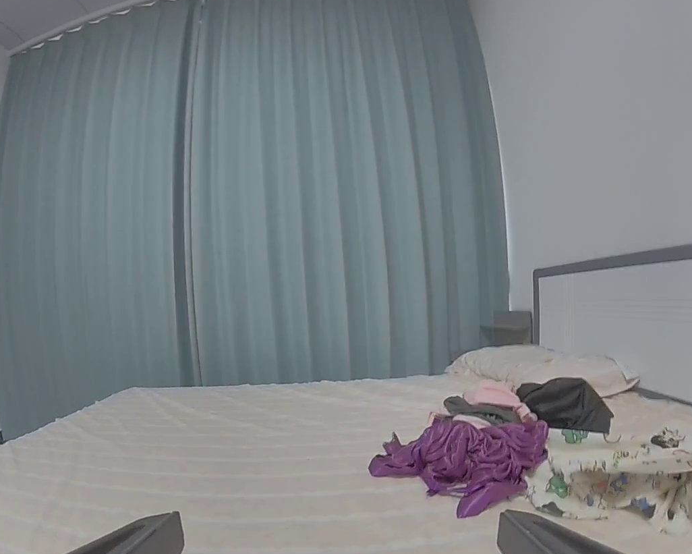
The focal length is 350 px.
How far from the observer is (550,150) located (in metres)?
1.444

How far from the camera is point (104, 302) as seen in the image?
1.692 m

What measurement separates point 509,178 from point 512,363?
1.150 meters

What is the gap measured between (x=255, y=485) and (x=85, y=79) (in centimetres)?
263.0

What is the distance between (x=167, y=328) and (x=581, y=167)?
2040 mm

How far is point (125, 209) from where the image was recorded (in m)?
1.754

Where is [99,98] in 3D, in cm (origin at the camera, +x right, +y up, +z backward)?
(-149.4, 117.4, -182.6)

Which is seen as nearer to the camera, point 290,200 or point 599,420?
point 599,420

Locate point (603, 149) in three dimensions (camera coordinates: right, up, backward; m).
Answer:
(0.927, 0.501, -1.103)

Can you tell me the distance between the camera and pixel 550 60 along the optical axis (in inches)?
52.97

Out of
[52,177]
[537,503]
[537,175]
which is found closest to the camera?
[537,503]

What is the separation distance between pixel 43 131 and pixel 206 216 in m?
1.395

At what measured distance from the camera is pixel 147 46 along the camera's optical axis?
6.181 ft

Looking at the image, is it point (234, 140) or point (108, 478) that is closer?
point (108, 478)

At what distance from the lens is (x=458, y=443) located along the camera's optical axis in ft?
1.735

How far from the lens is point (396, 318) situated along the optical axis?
176.6 centimetres

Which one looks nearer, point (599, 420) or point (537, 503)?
point (537, 503)

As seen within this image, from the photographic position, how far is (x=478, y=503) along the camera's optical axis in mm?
427

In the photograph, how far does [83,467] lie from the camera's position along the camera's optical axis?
1.892 ft

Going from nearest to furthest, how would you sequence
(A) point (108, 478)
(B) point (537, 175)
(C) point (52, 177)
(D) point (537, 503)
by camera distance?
1. (D) point (537, 503)
2. (A) point (108, 478)
3. (B) point (537, 175)
4. (C) point (52, 177)

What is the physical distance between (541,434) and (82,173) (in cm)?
243.9

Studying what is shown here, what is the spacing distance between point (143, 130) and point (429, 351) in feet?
6.612

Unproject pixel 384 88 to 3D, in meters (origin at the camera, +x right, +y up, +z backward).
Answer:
(0.218, 1.074, -1.908)
